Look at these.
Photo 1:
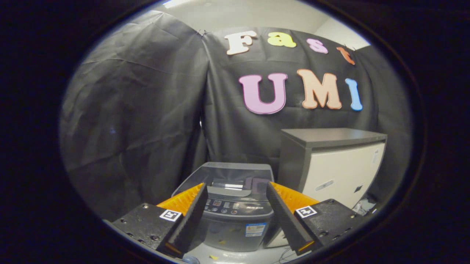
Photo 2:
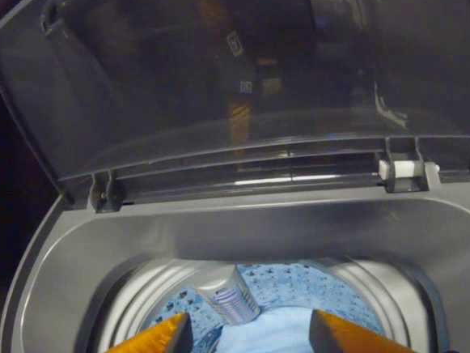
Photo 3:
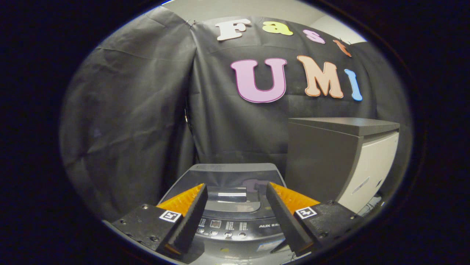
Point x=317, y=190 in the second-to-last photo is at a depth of 15.9 cm.
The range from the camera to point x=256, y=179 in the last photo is 39.2 cm.
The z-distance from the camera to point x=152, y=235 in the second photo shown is 18.8 cm.
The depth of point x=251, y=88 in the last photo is 57.7 cm.
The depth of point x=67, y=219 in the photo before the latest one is 19.9 cm.
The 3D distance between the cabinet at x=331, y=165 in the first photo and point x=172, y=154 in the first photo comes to 59.5 cm.
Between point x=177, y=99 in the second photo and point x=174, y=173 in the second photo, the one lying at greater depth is point x=174, y=173 in the second photo.
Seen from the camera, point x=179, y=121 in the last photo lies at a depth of 53.5 cm.
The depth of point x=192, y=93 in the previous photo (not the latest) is 17.0 cm.
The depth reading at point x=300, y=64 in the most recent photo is 50.0 cm.
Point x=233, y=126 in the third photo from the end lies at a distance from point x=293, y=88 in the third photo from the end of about 47.3 cm.
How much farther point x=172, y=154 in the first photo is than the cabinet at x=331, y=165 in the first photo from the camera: 30.1 cm.
